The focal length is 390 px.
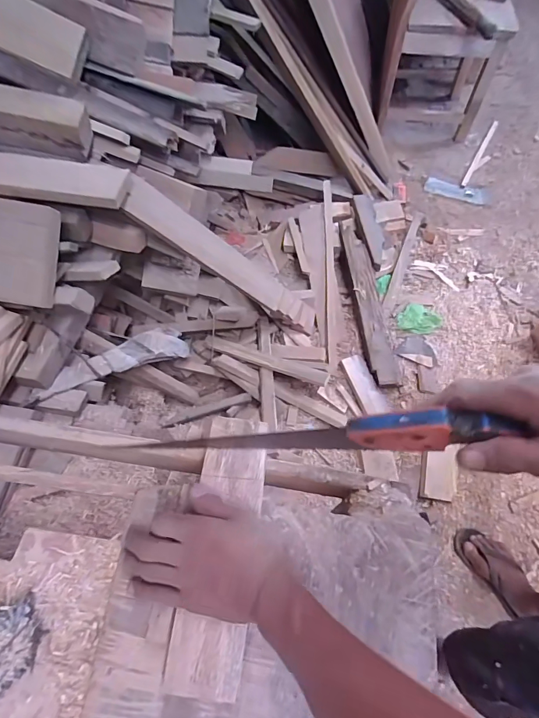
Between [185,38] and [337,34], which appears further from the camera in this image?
[337,34]

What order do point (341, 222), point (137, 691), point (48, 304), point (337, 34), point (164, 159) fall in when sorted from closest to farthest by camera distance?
point (137, 691)
point (48, 304)
point (164, 159)
point (337, 34)
point (341, 222)

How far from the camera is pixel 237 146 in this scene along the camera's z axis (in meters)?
1.576

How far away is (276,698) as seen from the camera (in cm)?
37.9

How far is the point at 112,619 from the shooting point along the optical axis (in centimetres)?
42.2

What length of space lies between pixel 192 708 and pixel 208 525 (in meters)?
0.172

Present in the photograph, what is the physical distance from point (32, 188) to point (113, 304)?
1.276 ft

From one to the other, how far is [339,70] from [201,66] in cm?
51.2

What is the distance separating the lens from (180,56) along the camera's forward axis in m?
1.004

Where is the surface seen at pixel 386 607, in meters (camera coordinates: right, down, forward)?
(0.132, 0.277, 0.417)

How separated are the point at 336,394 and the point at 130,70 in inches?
37.81

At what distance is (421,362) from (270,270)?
62.2 cm

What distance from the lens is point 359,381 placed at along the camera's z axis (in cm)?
119.2

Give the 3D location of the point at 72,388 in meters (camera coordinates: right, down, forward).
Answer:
(-0.442, 0.069, 0.909)

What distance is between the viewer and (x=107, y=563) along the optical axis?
464 mm

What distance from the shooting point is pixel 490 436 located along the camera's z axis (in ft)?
0.864

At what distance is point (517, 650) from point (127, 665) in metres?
0.529

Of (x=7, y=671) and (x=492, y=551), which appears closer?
(x=7, y=671)

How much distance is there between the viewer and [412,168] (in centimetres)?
181.3

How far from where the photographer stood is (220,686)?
369 millimetres

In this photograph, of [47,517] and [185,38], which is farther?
[185,38]

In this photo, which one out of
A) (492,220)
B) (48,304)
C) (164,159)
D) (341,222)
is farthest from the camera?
(492,220)

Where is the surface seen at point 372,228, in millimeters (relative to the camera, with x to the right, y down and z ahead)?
(403, -498, 1479)
